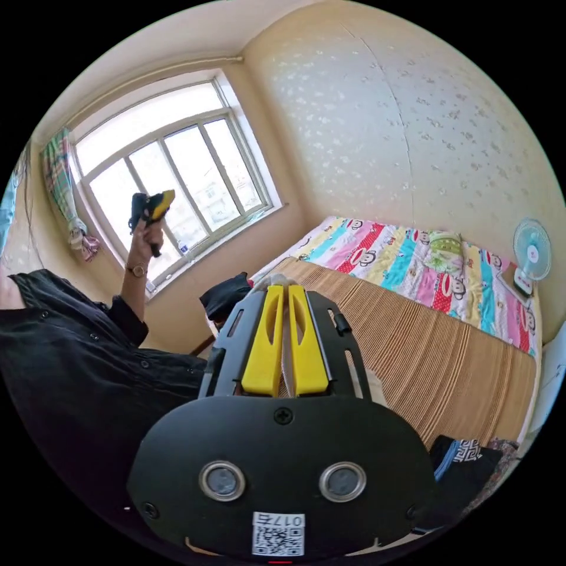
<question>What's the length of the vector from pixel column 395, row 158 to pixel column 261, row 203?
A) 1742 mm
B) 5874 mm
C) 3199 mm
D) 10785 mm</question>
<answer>A</answer>
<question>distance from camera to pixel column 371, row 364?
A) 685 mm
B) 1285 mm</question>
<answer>A</answer>
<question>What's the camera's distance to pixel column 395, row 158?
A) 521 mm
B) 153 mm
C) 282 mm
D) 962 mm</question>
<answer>D</answer>
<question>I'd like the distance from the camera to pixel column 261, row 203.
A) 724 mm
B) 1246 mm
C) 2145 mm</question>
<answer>C</answer>
